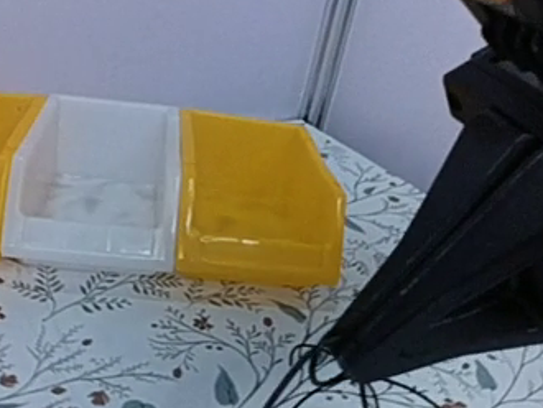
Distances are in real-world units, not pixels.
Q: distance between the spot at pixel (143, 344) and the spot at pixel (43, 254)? about 91 mm
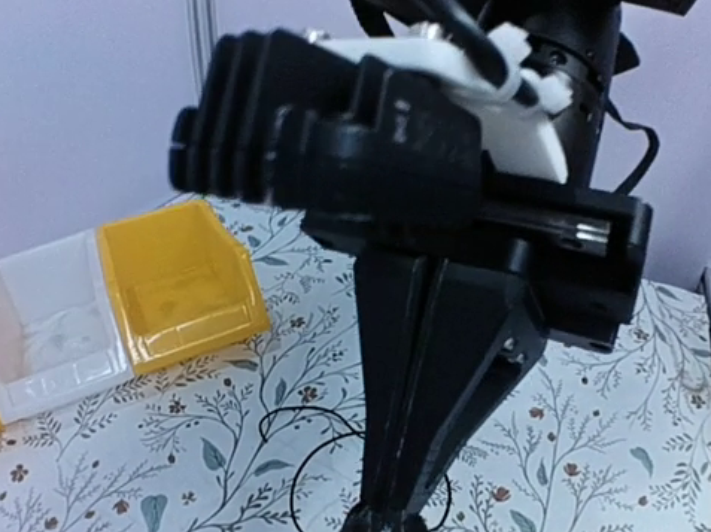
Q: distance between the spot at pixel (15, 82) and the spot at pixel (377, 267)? about 564 mm
